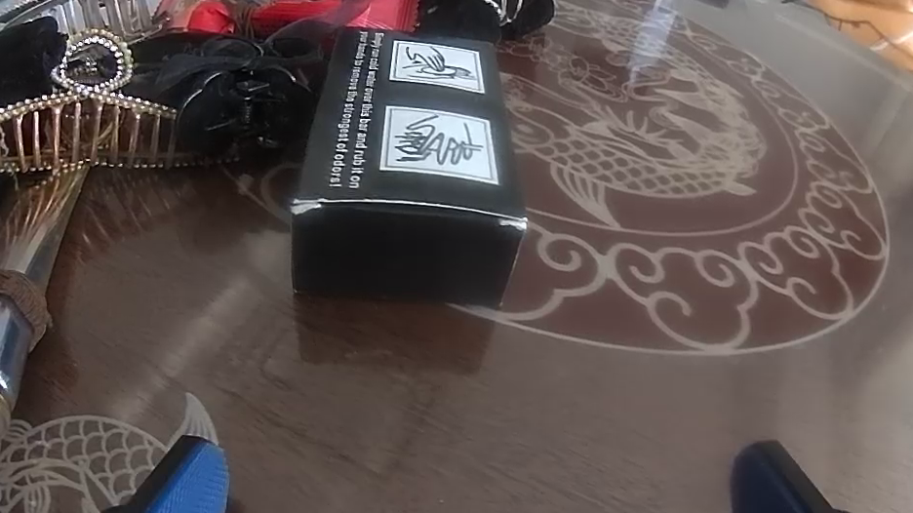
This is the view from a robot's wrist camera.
Not the length, the width: how wide is the black box seen at (407, 205)? Spell it out.
Answer:
five centimetres
Please report the distance between the lens and the black box seen at (407, 205). Spell it out.
Answer:
fourteen centimetres
